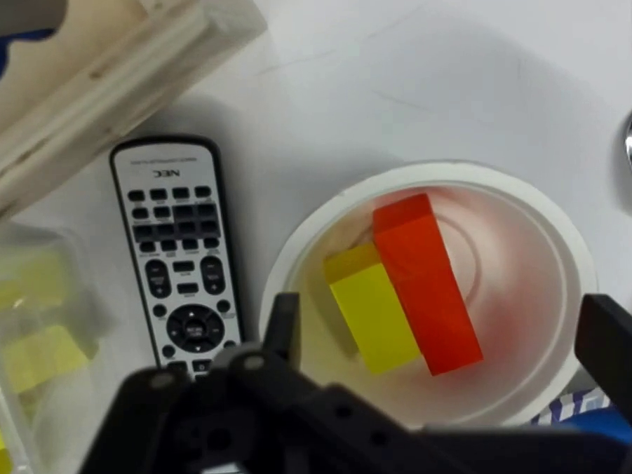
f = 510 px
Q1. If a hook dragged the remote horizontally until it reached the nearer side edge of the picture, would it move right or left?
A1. left

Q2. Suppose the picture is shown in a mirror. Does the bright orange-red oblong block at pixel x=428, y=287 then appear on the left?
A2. yes

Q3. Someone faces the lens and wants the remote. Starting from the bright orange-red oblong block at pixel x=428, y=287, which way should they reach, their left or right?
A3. right

